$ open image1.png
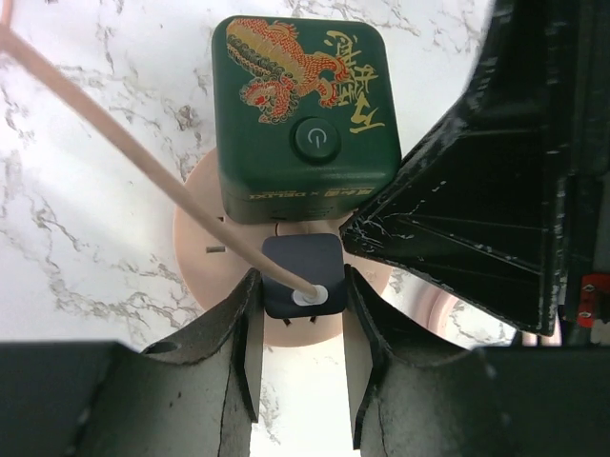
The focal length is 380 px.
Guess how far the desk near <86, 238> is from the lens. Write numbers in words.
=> Seventeen centimetres
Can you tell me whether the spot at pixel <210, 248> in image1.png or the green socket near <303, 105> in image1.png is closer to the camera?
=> The green socket near <303, 105> in image1.png
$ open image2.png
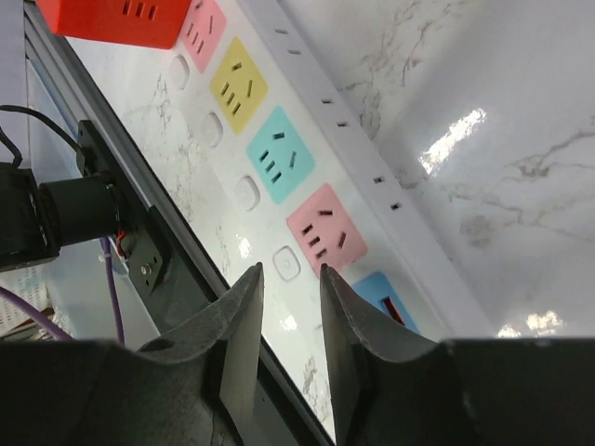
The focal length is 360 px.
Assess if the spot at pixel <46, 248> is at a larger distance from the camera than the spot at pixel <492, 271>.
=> Yes
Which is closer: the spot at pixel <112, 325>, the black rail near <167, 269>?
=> The black rail near <167, 269>
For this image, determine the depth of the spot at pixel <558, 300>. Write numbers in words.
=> Thirteen centimetres
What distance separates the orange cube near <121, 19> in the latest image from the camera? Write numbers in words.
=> Seventeen centimetres
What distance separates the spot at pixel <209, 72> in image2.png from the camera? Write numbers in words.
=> Nineteen centimetres
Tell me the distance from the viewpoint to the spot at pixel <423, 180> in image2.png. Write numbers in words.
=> Fifteen centimetres
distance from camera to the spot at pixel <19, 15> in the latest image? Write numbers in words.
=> Forty-eight centimetres
